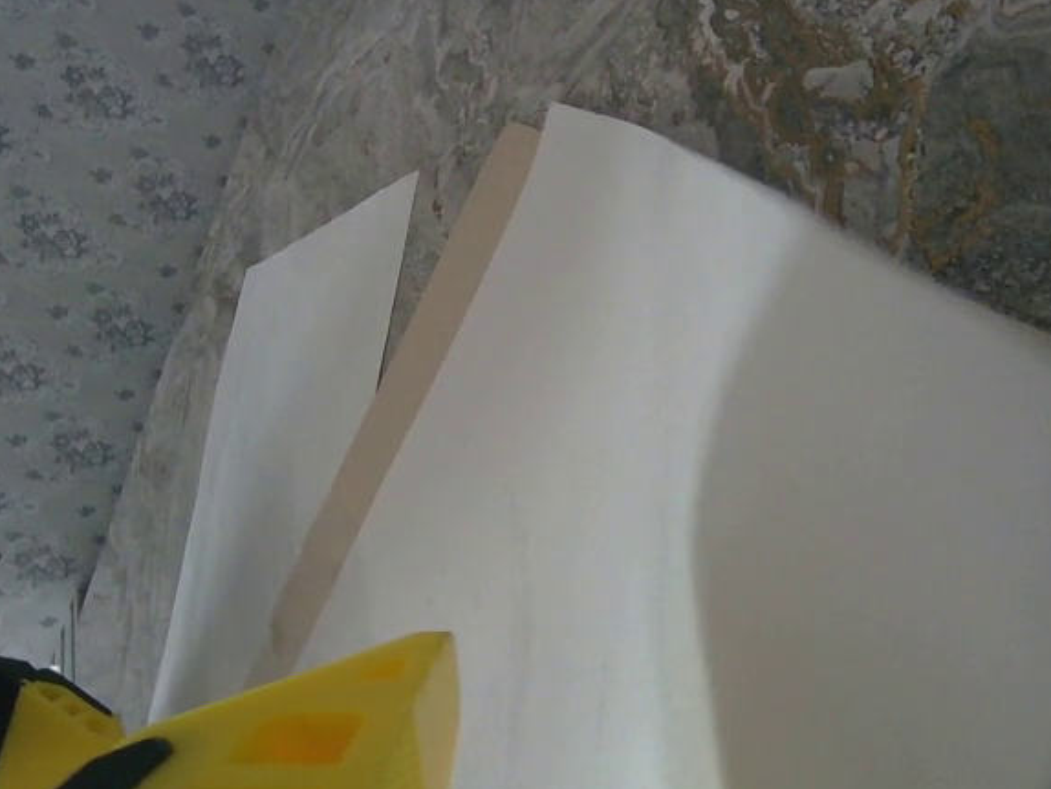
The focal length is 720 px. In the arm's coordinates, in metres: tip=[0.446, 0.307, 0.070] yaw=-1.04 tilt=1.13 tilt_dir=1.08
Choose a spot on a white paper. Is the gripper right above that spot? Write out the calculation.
White paper: at (760, 522)
Going straight down, the gripper lands at: (766, 672)
Error right in the image ~ 0.004 m
Error up in the image ~ 0.026 m
Image right, in the arm's axes = (cos(yaw), sin(yaw)) = (cos(-1.04), sin(-1.04)) = (0.506, -0.862)
Image up, in the arm's axes = (-sin(yaw), cos(yaw)) = (0.862, 0.506)
Move = error right * image right + error up * image up = 0.004 * (0.506, -0.862) + 0.026 * (0.862, 0.506) = (0.024, 0.010) m
Goal = tip + move = (0.446, 0.307) + (0.024, 0.010) = (0.470, 0.317) m
Distance to move = sqrt(0.024**2 + 0.010**2) = 0.026 m
Lined up (within 0.02 m)? 0.026 >= 0.02, so no
